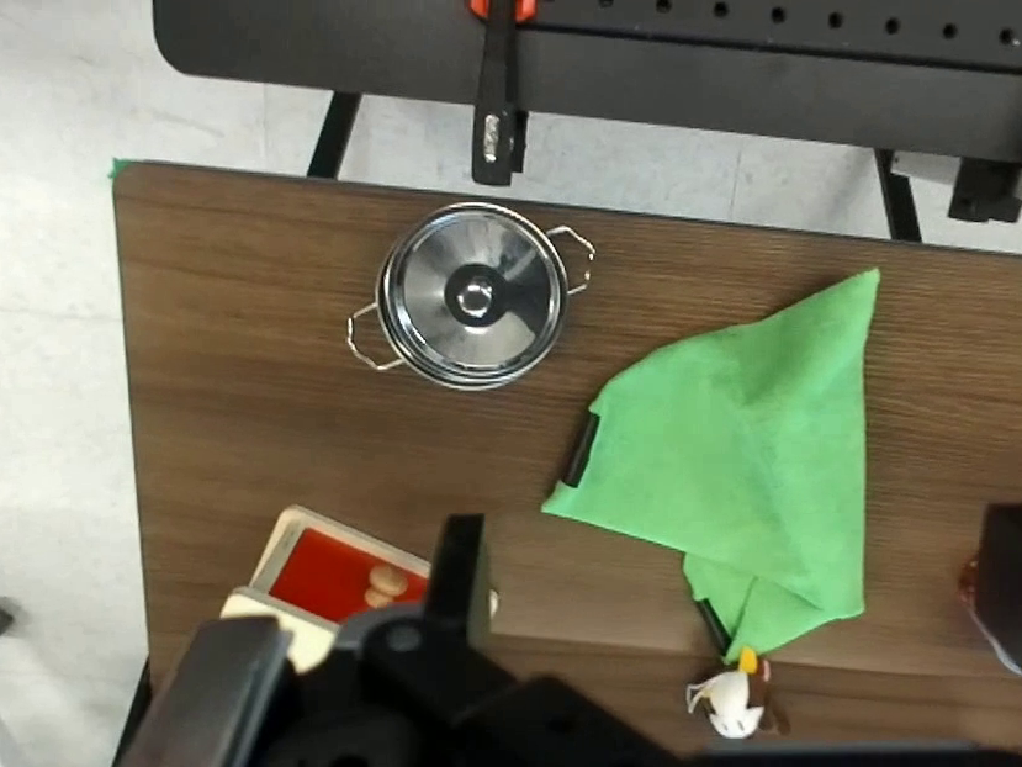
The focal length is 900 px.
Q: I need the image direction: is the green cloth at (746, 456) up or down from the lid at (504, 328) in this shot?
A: Down
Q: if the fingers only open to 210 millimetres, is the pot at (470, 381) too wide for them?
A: No
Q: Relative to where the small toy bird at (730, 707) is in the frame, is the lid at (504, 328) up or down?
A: Up
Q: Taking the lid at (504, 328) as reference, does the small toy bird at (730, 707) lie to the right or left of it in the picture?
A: Right
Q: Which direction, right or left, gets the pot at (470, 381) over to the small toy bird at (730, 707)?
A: Right
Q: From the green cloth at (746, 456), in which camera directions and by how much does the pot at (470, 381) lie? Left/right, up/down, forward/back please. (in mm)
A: Left by 154 millimetres, up by 42 millimetres and back by 12 millimetres
